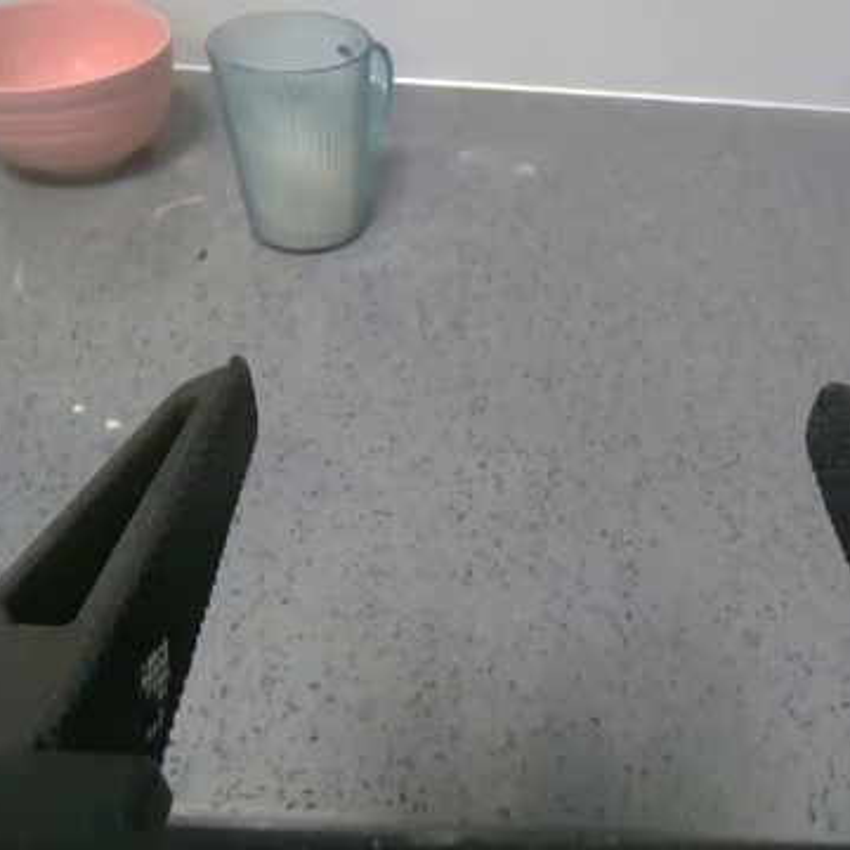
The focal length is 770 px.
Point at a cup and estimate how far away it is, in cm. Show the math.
Position in the image: (298, 126)
Endpoints: (232, 146), (390, 106)
Span in pixels = sqrt((390 - 232)^2 + (146 - 106)^2) = 163 px
Actual span: about 8.8 cm
Depth = focal length * actual span / span in pixels = 770 * 8.8 / 163 = 41.6 cm
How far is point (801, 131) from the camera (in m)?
0.598
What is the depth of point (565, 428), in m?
0.363
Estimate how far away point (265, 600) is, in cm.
29.3
